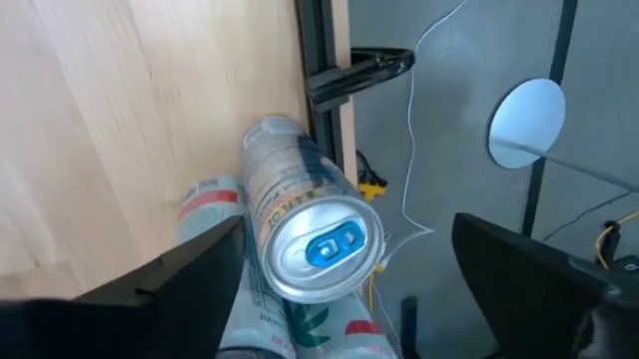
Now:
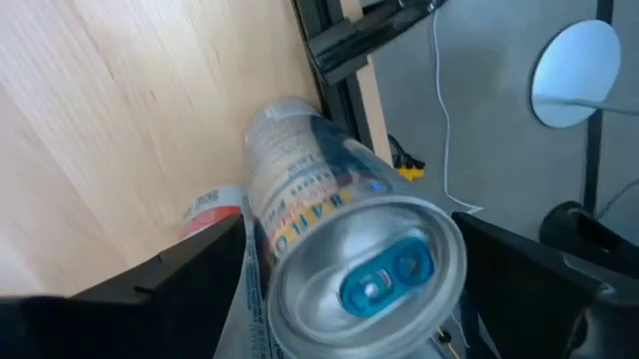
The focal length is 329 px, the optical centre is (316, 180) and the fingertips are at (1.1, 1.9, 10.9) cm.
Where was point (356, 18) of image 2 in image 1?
[345, 67]
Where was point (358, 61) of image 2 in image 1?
[342, 98]
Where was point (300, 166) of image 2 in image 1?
[289, 171]
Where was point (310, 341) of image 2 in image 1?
[285, 282]
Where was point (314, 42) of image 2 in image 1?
[311, 79]
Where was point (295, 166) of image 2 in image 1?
[285, 171]
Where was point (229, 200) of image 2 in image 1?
[227, 186]
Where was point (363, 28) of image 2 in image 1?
[349, 75]
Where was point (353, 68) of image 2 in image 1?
[338, 103]
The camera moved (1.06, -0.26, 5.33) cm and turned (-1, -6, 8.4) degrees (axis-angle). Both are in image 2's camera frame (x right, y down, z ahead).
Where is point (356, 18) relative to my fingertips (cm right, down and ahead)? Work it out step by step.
In image 1: (345, 67)
Lens distortion: small
Corrected for the turn = (345, 67) rotated by (1, 6, -8.4) degrees = (363, 53)
Parallax in y = 53 - 18 = 35 px
Pixels from centre = 53 - 180 = -127 px
Depth = (focal length × move down - pixels from centre × move ahead) / parallax = (329 × (-0.26) - (-127) × 5.33) / 35 = (-85.54 - (-676.91)) / 35 = 591.37 / 35 = 16.9 cm
Right of the camera = (x - centre x) × depth / focal length = (356 - 316) × 16.9 / 329 = 2.1 cm
Down from the camera = (y - centre y) × depth / focal length = (18 - 180) × 16.9 / 329 = -8.3 cm
Offset = (right, down, depth) - fingertips = (2.1, -8.3, 16.9) - (1.1, 1.9, 10.9) = (1.0, -10.2, 6.0) cm
Between the fingers? no
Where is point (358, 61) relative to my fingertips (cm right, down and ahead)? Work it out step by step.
In image 1: (342, 98)
Lens distortion: small
Corrected for the turn = (342, 98) rotated by (1, 6, -8.4) degrees = (364, 85)
Parallax in y = 85 - 61 = 24 px
Pixels from centre = 85 - 180 = -95 px
Depth = (focal length × move down - pixels from centre × move ahead) / parallax = (329 × (-0.26) - (-95) × 5.33) / 24 = (-85.54 - (-506.35)) / 24 = 420.81 / 24 = 17.5 cm
Right of the camera = (x - centre x) × depth / focal length = (358 - 316) × 17.5 / 329 = 2.2 cm
Down from the camera = (y - centre y) × depth / focal length = (61 - 180) × 17.5 / 329 = -6.3 cm
Offset = (right, down, depth) - fingertips = (2.2, -6.3, 17.5) - (1.1, 1.9, 10.9) = (1.1, -8.2, 6.6) cm
Between the fingers? no
